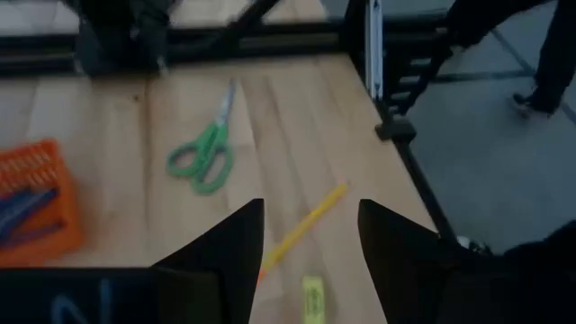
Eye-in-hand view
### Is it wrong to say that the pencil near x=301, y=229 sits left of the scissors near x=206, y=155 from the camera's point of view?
Yes

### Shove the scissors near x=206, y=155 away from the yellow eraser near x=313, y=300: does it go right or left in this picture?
Left

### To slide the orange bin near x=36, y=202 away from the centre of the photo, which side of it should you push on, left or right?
Right

